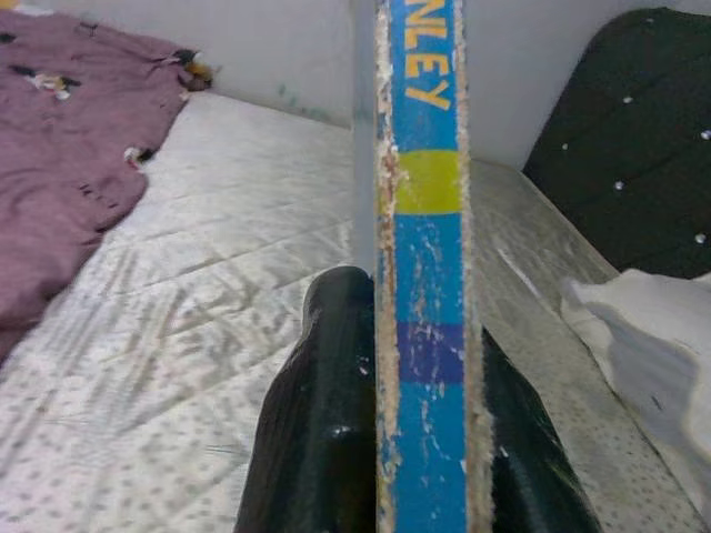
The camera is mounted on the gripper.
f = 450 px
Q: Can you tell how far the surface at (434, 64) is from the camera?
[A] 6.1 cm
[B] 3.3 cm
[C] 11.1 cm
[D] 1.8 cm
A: [A] 6.1 cm
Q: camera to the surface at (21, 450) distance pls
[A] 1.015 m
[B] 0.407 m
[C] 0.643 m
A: [B] 0.407 m
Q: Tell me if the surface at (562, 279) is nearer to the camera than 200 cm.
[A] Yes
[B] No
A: [A] Yes
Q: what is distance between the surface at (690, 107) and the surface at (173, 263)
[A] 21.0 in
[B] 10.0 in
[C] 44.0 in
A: [C] 44.0 in
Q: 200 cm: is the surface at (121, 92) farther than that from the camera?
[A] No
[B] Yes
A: [A] No
